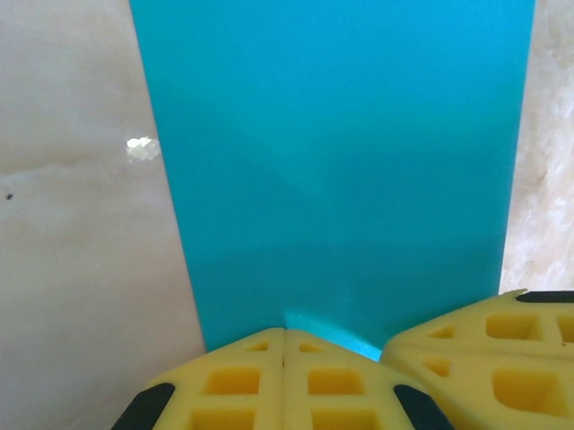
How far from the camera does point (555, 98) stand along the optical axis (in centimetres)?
14.5

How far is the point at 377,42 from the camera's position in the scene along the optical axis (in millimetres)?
84

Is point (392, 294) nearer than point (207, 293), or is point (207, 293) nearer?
point (207, 293)

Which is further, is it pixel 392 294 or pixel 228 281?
pixel 392 294

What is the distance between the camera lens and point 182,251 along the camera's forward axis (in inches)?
2.87

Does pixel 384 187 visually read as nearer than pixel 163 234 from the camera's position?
No

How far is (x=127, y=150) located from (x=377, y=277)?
0.077 metres

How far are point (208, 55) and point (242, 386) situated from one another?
66 mm

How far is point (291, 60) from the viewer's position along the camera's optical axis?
0.245ft

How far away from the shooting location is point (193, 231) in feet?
0.241

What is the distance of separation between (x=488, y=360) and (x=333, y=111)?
0.062 m

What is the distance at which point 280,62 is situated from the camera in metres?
0.074

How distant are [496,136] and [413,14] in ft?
0.183

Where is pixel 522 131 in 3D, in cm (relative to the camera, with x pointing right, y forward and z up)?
(9.4, 13.6, 3.4)

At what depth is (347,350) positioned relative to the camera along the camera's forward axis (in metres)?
0.078

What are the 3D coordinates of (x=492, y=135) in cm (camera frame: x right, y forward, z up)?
(7.1, 11.7, 2.8)

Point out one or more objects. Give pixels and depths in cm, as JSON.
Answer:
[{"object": "sheet", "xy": [341, 161], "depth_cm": 8.8}]

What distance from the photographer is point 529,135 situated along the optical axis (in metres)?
0.140
